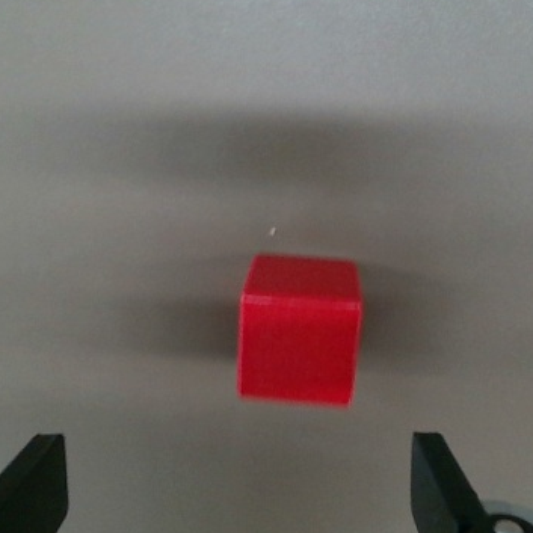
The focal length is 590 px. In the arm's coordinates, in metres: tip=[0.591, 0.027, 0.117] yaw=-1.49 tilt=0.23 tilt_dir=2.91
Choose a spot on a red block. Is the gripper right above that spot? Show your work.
Red block: pixel (299, 317)
Going straight down, the gripper lands at: (265, 319)
Error right in the image ≈ 0.014 m
Error up in the image ≈ 0.001 m
Image right, in the arm's axes = (cos(yaw), sin(yaw)) = (cos(-1.49), sin(-1.49)) = (0.081, -0.997)
Image up, in the arm's axes = (-sin(yaw), cos(yaw)) = (0.997, 0.081)
Move = error right × image right + error up × image up = 0.014 × (0.081, -0.997) + 0.001 × (0.997, 0.081) = (0.002, -0.014) m
Goal = tip + move = (0.591, 0.027) + (0.002, -0.014) = (0.593, 0.013) m
Length of the move = √(0.002² + (-0.014)²) = 0.014 m
Lined up (within 0.02 m)? 0.014 < 0.02, so yes
